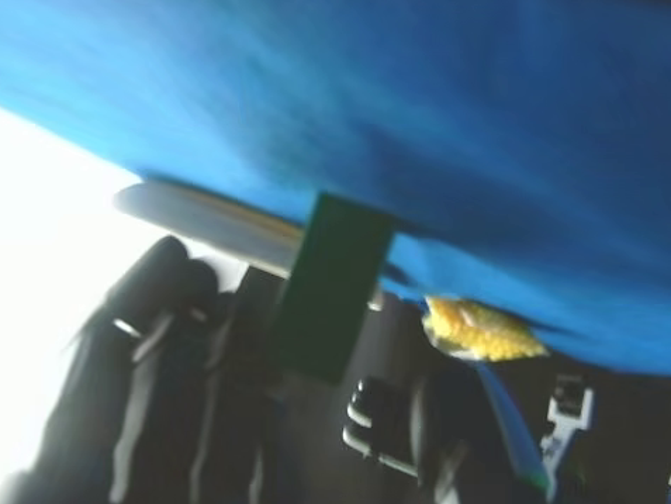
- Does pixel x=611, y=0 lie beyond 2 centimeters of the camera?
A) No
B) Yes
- B
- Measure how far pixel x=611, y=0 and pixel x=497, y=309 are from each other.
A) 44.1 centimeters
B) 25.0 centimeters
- B
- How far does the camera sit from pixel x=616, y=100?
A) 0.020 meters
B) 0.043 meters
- B
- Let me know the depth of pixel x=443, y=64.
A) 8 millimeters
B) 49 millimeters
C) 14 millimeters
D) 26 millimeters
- B
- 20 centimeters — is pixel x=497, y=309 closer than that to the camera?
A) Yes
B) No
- B
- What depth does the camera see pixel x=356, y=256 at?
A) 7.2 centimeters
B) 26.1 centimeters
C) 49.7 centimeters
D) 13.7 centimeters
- D
